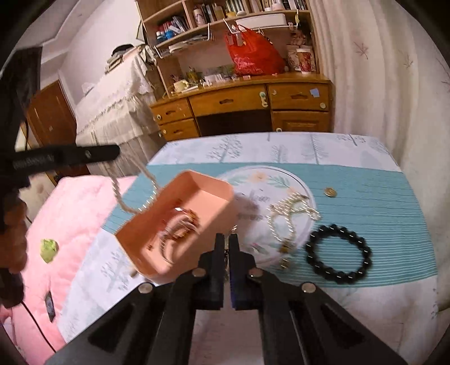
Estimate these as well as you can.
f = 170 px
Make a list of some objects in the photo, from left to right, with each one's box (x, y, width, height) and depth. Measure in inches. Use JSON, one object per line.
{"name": "wooden desk", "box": [150, 72, 182, 69], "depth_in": 30.2}
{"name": "red plastic bag", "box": [225, 26, 60, 50], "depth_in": 29.1}
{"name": "black bead bracelet", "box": [305, 224, 67, 60], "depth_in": 6.1}
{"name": "gold coin", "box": [324, 187, 13, 10], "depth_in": 9.5}

